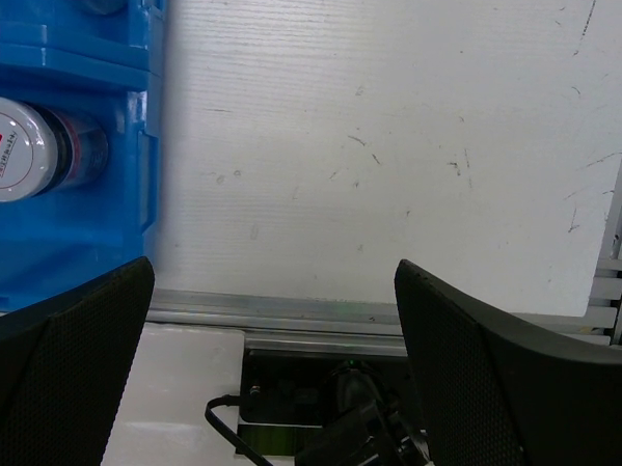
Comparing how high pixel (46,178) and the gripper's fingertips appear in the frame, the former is higher.
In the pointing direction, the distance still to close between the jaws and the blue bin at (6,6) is 0.235 m.
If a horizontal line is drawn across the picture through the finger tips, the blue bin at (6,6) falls above it.
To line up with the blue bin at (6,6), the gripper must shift left.
